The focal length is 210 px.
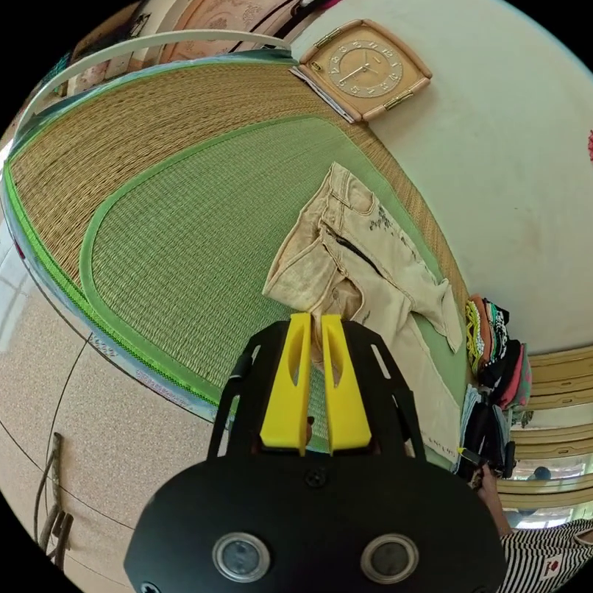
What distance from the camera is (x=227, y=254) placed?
242 mm

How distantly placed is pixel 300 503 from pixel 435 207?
1.07m

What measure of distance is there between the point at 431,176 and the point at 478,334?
766 mm

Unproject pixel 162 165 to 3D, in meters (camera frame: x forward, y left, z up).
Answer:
(0.212, 0.176, 0.175)

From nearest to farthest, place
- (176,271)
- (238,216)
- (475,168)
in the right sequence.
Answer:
1. (176,271)
2. (238,216)
3. (475,168)

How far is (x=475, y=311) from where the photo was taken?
818 millimetres

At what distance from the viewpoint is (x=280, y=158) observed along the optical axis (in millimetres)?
346

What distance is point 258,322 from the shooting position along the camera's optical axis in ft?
0.79

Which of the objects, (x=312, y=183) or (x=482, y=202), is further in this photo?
(x=482, y=202)

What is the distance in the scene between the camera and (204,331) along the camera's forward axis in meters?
0.20

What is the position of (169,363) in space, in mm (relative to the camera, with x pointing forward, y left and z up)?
(172, 124, -60)

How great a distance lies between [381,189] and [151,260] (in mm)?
602

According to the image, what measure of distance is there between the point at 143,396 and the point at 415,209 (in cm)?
121.2

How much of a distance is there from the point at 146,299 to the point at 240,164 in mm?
242

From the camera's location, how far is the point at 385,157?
2.118 ft

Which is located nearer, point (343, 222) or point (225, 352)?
point (225, 352)

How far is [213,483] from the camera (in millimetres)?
40

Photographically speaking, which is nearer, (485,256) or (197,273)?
(197,273)

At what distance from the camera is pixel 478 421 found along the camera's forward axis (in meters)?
0.56

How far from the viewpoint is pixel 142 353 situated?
0.525ft

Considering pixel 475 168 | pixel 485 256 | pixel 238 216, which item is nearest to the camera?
pixel 238 216

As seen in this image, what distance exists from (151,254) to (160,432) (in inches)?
28.92

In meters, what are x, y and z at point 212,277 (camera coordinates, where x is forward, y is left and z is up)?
(0.223, 0.093, 0.023)
